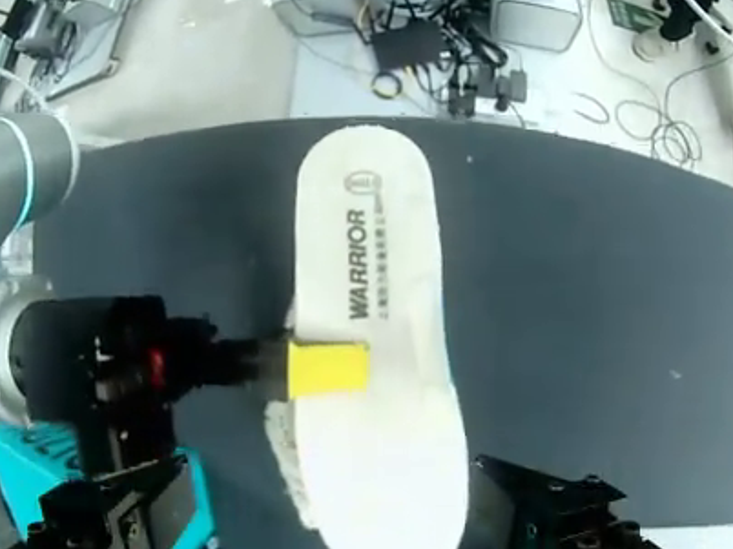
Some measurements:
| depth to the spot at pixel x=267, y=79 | 45.2 inches |
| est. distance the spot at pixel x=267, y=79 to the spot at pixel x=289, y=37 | 6.9 inches |
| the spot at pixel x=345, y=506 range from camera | 6.6 inches |
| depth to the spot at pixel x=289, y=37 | 44.3 inches |
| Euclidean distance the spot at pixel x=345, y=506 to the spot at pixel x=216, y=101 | 53.7 inches |
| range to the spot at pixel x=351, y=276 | 7.0 inches |
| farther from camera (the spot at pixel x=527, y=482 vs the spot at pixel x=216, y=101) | The spot at pixel x=216, y=101 |
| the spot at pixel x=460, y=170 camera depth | 13.4 inches |
